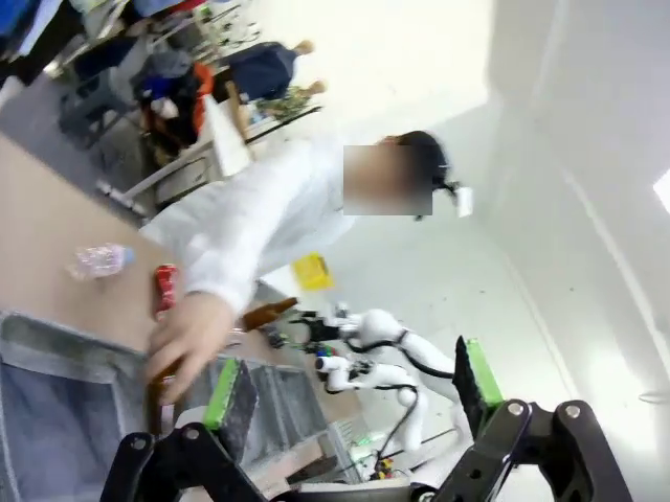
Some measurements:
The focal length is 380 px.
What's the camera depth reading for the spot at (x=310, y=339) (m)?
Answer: about 1.23 m
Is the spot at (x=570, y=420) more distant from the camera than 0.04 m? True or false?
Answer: true
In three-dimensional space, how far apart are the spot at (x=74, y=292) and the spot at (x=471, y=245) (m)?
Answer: about 3.57 m
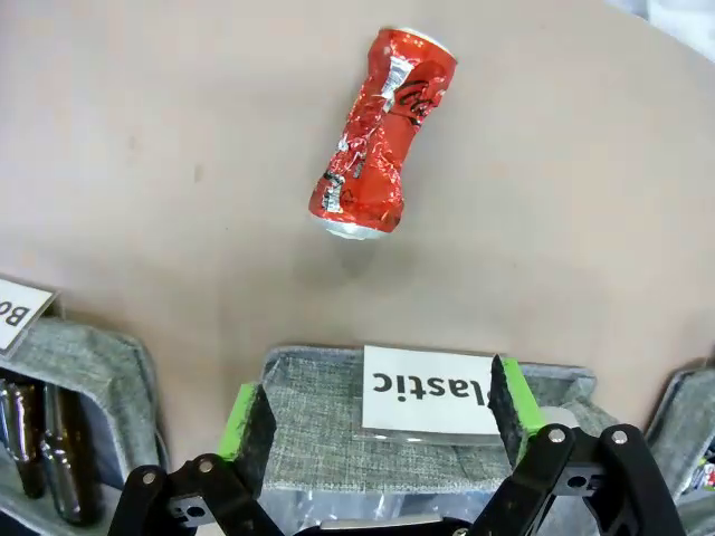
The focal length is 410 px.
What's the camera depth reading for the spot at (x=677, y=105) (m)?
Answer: about 0.25 m
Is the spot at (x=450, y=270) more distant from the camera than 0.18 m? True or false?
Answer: true
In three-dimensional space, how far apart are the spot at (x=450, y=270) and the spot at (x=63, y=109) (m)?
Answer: about 0.33 m
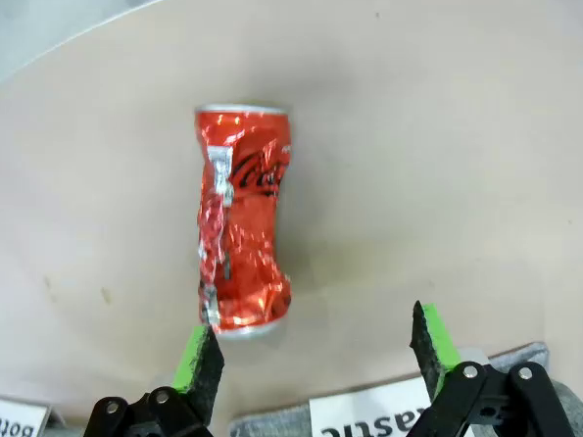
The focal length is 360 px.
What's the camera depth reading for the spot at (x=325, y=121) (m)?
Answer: about 0.21 m
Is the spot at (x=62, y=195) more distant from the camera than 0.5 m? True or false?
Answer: false
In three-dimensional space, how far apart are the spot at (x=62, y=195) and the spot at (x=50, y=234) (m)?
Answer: about 0.03 m
